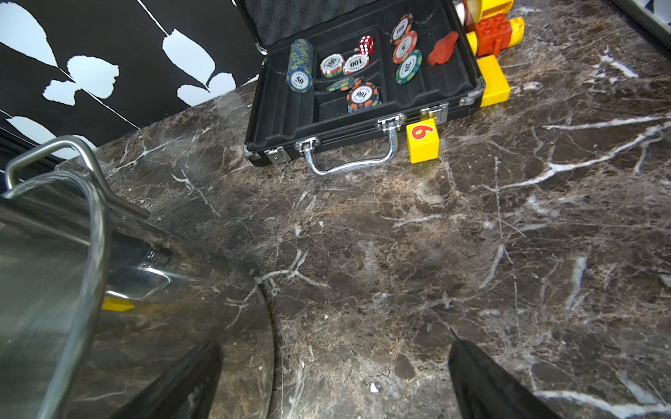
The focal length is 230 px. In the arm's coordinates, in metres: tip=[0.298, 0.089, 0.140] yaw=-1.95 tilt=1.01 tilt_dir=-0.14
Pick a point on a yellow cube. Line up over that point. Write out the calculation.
Yellow cube: at (422, 139)
Where the gripper would land: (384, 352)
Gap right in the image ≈ 0.060 m
Gap up in the image ≈ 0.171 m
Image right, in the arm's axes = (cos(yaw), sin(yaw)) = (cos(-1.95), sin(-1.95)) = (-0.370, -0.929)
Image up, in the arm's axes = (-sin(yaw), cos(yaw)) = (0.929, -0.370)
Move = gap right × image right + gap up × image up = 0.060 × (-0.370, -0.929) + 0.171 × (0.929, -0.370) = (0.137, -0.119) m
Goal = tip + move = (0.298, 0.089) + (0.137, -0.119) = (0.435, -0.030) m
Distance to move = √(0.137² + (-0.119)²) = 0.181 m
Lined up already (within 0.02 m)? 0.181 ≥ 0.02, so no
